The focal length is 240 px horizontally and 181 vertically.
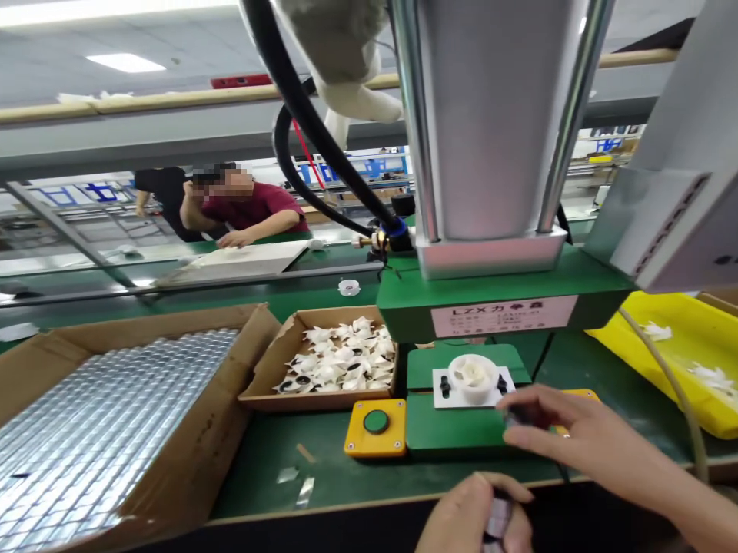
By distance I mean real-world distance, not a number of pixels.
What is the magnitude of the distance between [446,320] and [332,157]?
0.106 metres

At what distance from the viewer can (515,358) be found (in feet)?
1.047

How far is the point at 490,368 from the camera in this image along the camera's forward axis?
266mm

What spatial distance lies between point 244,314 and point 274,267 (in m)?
0.415

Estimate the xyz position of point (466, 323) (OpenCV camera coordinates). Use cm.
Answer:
(5.0, 3.2, 11.8)

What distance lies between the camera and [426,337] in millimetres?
128

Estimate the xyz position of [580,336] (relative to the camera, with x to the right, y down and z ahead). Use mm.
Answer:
(374, 145, 371)

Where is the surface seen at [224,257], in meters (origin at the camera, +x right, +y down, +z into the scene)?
(-0.532, -0.097, 1.046)

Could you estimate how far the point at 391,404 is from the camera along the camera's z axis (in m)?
0.315

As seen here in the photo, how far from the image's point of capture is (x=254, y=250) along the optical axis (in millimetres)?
1069

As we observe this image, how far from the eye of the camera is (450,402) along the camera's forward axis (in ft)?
0.934

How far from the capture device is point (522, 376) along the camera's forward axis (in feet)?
0.972

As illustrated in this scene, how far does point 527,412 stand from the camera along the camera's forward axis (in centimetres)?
19.3

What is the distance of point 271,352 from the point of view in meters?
0.442
